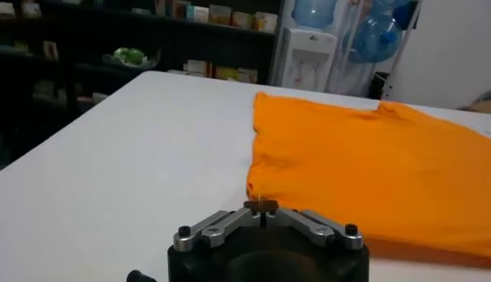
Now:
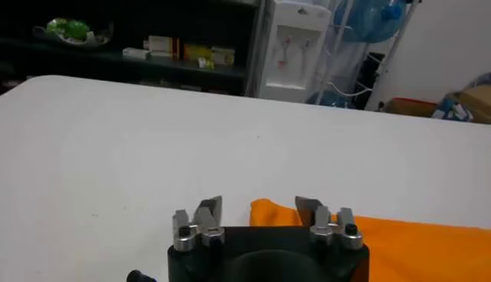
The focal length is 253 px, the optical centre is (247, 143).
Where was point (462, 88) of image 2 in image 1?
[468, 103]
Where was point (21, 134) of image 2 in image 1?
[151, 93]
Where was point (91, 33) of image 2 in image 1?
[145, 58]
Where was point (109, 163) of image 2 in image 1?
[196, 105]
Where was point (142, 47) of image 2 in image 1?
[182, 69]
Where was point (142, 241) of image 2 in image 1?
[217, 126]
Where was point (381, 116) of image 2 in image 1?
[355, 99]
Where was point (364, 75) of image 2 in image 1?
[372, 92]
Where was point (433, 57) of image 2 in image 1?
[437, 75]
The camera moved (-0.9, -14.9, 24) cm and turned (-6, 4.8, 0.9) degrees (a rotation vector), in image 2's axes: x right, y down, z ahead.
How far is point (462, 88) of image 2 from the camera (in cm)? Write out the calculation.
Match in image 1: (468, 103)
Lens distortion: small
Corrected for the turn = (468, 103) rotated by (6, -4.8, -0.9) degrees = (437, 76)
Disparity in x = 437 - 462 = -25 px
Pixels from centre = 437 - 247 = 190 px
Depth = (focal length × move right - pixels from centre × move ahead) / disparity = (253 × (-0.9) - 190 × 24) / (-25) = (-227.7 - 4560) / (-25) = -4787.7 / (-25) = 191.5 cm
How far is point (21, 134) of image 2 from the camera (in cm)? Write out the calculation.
Match in image 1: (151, 93)
Lens distortion: small
Corrected for the turn = (151, 93) rotated by (6, -4.8, -0.9) degrees = (122, 64)
Disparity in x = 122 - 21 = 101 px
Pixels from centre = 122 - 247 = -125 px
Depth = (focal length × move right - pixels from centre × move ahead) / disparity = (253 × (-0.9) - (-125) × 24) / 101 = (-227.7 - (-3000)) / 101 = 2772.3 / 101 = 27.4 cm
